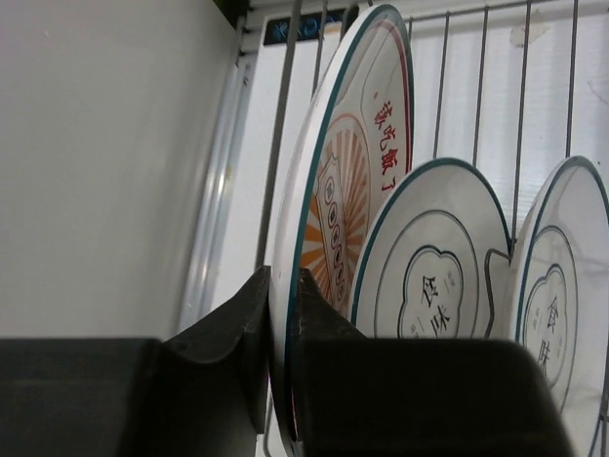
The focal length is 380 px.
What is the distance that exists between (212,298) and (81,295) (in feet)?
0.42

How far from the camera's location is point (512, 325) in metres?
0.14

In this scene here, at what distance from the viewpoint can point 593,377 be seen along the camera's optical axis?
258mm

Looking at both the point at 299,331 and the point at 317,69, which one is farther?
the point at 317,69

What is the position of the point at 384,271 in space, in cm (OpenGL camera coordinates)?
(4.1, -2.3, -19.9)

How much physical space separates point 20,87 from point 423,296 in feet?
1.07

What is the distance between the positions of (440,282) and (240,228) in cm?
23.0

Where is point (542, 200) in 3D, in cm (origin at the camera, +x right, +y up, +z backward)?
(10.0, 1.2, -16.1)

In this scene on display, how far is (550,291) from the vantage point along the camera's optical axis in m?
0.21

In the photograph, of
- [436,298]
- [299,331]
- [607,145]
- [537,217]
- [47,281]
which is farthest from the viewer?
[47,281]

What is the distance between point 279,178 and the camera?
397 millimetres

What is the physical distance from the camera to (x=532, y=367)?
0.110ft

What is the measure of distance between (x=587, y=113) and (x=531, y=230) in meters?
0.21

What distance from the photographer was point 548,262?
197mm

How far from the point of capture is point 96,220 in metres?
0.36

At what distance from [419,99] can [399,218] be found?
0.20m

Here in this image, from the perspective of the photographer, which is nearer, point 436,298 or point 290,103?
point 436,298

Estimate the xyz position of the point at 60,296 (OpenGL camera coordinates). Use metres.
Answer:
(-0.218, -0.060, -0.334)

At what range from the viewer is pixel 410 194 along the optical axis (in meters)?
0.20

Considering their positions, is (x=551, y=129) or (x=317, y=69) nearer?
(x=551, y=129)

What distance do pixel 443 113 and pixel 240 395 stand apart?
13.00 inches

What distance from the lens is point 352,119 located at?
0.529 ft

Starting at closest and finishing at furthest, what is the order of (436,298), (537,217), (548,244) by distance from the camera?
(537,217), (548,244), (436,298)
